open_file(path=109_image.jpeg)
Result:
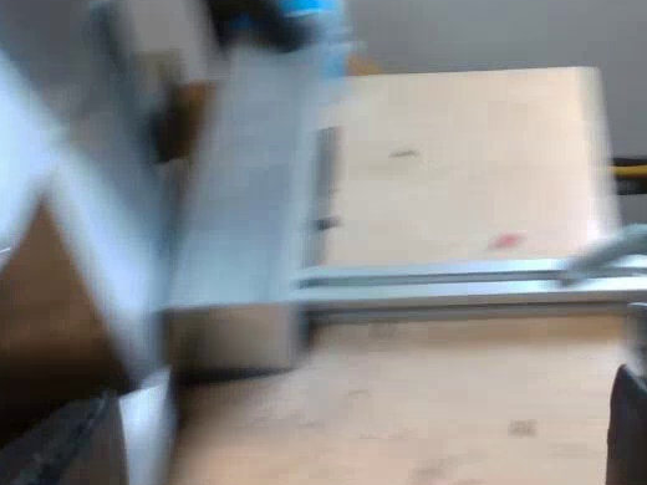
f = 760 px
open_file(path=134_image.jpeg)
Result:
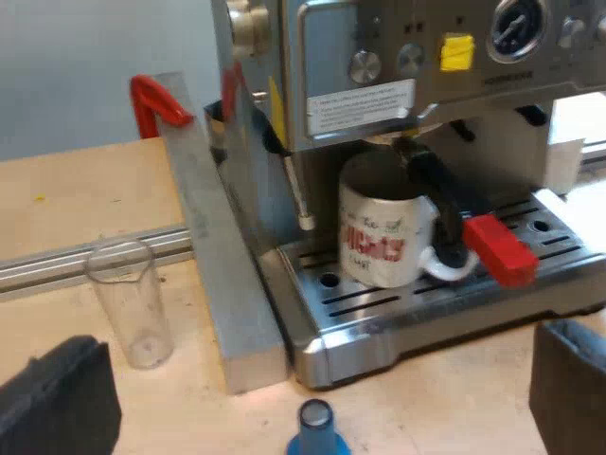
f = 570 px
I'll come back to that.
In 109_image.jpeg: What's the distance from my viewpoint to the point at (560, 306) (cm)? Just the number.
52.4

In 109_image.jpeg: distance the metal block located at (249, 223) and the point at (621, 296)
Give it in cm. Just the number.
25.8

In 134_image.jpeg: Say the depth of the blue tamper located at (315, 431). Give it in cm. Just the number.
38.7

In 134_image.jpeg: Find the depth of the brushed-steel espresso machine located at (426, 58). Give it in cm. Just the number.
34.8

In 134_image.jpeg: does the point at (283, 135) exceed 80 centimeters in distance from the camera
no

